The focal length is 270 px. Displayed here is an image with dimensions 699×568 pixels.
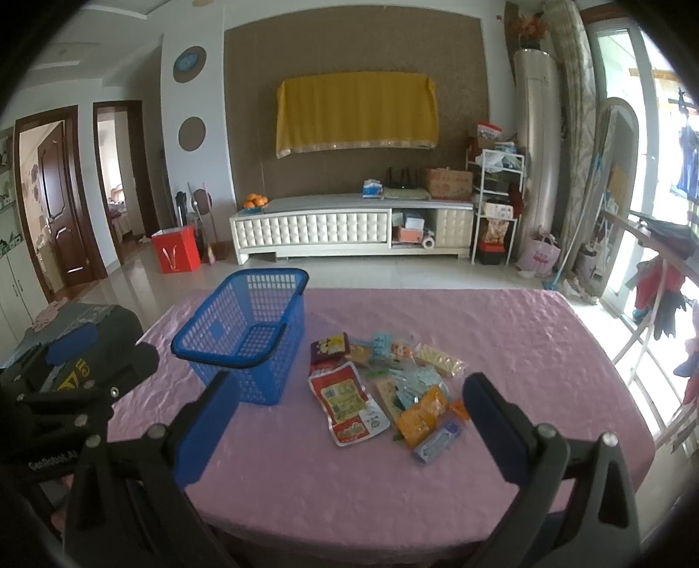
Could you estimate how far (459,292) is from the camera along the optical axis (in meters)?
0.62

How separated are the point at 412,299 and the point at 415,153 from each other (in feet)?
4.75

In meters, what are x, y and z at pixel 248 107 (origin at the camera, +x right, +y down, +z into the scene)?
(-0.738, -1.358, 1.484)

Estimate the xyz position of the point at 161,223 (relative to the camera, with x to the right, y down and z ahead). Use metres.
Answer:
(-2.274, -0.865, 2.552)

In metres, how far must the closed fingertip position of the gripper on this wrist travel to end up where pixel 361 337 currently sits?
0.38

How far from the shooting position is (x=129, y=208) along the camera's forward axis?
2523 mm

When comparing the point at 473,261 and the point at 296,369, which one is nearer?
the point at 296,369

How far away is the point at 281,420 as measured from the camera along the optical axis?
35.3 centimetres

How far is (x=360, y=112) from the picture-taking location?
4.766 ft

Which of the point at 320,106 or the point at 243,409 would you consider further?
the point at 320,106

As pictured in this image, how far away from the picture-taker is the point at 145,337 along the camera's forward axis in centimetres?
50.2

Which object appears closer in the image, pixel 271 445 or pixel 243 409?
pixel 271 445

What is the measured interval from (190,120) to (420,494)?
2.42 meters

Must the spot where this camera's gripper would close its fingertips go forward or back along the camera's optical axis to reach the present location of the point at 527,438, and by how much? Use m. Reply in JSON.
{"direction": "back", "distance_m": 0.070}

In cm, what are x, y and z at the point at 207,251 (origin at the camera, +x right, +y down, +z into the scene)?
(-112.0, -34.6, 185.8)

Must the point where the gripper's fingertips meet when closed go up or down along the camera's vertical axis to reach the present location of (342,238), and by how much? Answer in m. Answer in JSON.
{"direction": "up", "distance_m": 0.402}

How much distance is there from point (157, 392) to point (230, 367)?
247mm

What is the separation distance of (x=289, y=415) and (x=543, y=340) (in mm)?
511

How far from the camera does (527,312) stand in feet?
1.75

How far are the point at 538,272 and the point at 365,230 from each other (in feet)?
3.95

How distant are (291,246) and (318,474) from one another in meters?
1.58

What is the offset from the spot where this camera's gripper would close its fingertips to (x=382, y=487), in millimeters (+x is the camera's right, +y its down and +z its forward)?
(38, 197, 134)

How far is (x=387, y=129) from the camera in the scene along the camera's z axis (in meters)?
1.50

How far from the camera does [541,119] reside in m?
1.10

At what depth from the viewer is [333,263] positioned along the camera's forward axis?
1737mm

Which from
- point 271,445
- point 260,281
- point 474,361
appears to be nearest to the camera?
point 271,445

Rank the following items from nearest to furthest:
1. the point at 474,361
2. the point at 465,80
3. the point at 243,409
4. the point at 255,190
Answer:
the point at 243,409, the point at 474,361, the point at 465,80, the point at 255,190
